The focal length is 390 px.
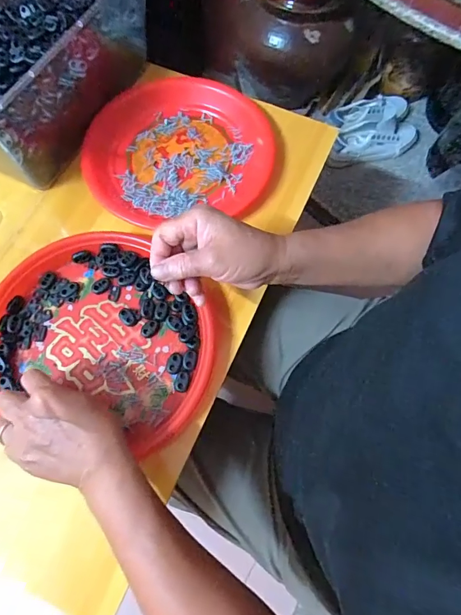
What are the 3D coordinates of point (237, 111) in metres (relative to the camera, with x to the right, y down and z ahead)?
(0.009, -0.258, 0.500)

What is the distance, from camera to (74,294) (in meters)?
0.42

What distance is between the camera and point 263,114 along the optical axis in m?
0.50

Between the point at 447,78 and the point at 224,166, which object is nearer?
the point at 224,166

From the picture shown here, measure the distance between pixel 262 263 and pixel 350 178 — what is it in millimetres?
777

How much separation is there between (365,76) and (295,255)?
36.08 inches

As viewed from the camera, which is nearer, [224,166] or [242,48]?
[224,166]

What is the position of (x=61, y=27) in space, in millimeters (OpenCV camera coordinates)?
(-195, -323, 424)

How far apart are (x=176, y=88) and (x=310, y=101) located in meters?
0.64

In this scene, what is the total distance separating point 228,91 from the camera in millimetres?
506

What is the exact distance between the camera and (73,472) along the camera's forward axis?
1.012ft

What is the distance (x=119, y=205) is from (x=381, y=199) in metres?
0.74

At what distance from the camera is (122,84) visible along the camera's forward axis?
1.578 ft

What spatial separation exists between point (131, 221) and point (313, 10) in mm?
687

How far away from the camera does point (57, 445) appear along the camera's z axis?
0.31 m

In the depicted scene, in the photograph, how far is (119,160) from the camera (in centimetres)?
48.3

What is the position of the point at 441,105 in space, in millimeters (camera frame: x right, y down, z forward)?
(552, -535, 1024)

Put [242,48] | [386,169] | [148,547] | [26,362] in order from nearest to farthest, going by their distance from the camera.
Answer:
[148,547]
[26,362]
[242,48]
[386,169]

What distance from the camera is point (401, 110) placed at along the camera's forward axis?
40.87 inches

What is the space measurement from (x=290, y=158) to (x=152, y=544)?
1.439 ft

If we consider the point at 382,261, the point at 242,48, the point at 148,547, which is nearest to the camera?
the point at 148,547

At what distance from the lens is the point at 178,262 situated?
1.052 ft

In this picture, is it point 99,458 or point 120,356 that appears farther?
point 120,356
